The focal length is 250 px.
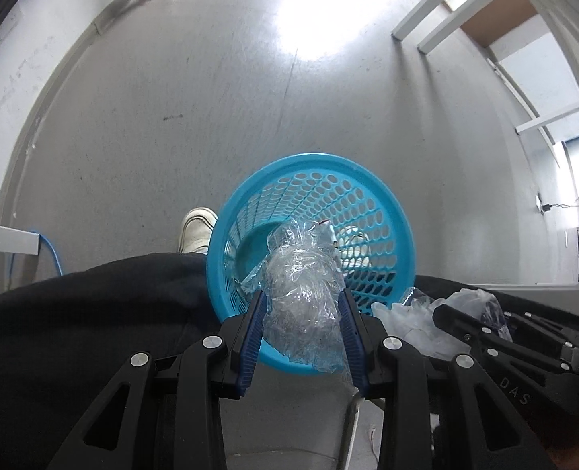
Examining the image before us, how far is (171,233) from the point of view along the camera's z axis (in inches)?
18.55

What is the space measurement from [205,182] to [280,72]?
0.384 m

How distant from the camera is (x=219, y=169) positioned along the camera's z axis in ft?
1.686

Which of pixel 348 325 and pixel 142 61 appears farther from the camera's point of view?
pixel 142 61

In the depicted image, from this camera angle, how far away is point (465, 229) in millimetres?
710

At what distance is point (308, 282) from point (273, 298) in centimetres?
2.2

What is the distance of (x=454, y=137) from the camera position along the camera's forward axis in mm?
761

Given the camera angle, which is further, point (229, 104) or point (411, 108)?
point (411, 108)

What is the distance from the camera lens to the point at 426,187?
67.3cm

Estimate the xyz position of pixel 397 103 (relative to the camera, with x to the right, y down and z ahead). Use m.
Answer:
(0.359, -0.448, 0.689)

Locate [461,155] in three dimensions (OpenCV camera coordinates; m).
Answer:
(0.671, -0.316, 0.758)

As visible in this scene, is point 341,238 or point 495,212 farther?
point 495,212

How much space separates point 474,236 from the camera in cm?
72.5

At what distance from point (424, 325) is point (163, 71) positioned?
0.755 metres

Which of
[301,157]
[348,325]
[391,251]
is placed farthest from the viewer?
[391,251]

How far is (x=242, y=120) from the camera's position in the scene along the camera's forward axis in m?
0.541

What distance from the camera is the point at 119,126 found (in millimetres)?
453

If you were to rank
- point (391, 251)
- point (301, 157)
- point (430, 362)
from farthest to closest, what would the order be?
point (391, 251)
point (301, 157)
point (430, 362)

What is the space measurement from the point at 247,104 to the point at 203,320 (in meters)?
0.521

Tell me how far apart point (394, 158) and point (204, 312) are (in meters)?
0.646

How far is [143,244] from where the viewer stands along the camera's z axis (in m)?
0.452

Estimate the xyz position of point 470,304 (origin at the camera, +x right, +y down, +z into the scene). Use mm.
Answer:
(134, 52, 142)

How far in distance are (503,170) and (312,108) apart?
107.2 cm
